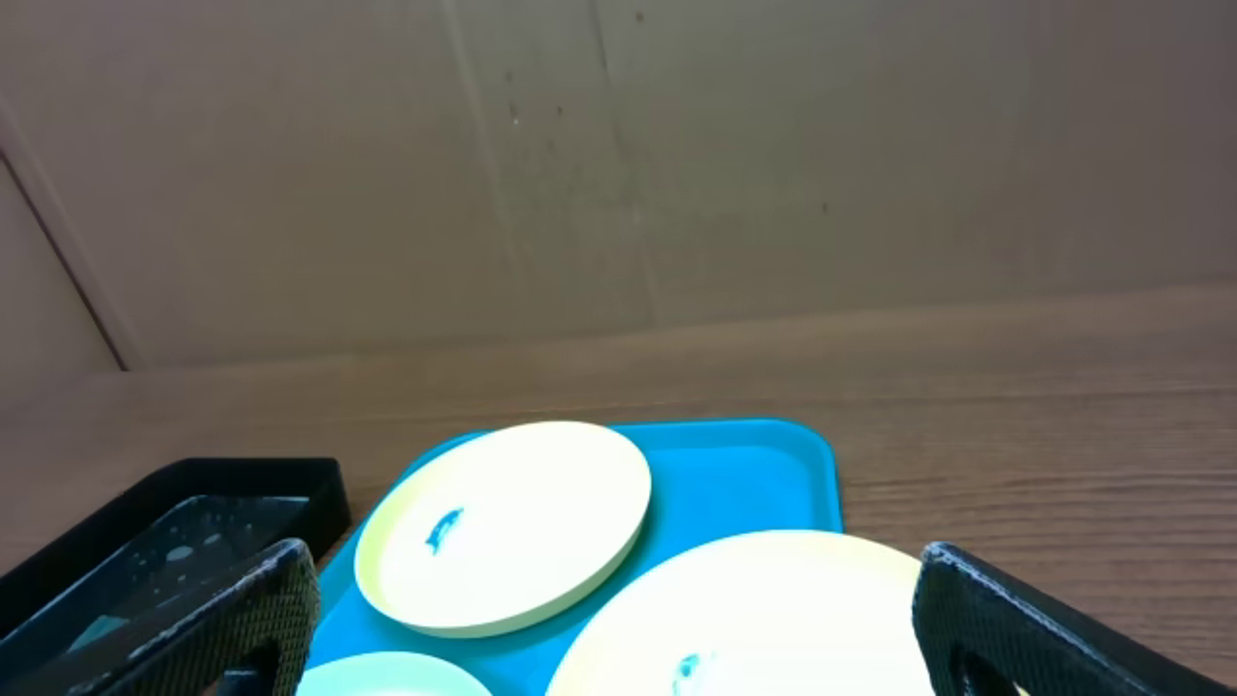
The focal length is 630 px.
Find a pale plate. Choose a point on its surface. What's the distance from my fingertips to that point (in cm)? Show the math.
Where the fingertips would meet: at (611, 576), depth ≈ 9.5 cm
Pale plate: at (499, 534), depth ≈ 39.5 cm
Forward = object depth - fingertip depth = 39.5 - 9.5 = 30.0 cm
Right of the fingertips ≈ -7.1 cm
Down from the fingertips ≈ 8.4 cm
Total distance = sqrt(forward^2 + right^2 + down^2) = sqrt(30.0^2 + (-7.1)^2 + 8.4^2) = 32.0 cm
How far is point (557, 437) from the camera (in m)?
0.46
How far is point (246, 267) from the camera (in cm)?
77.3
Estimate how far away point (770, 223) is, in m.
0.58
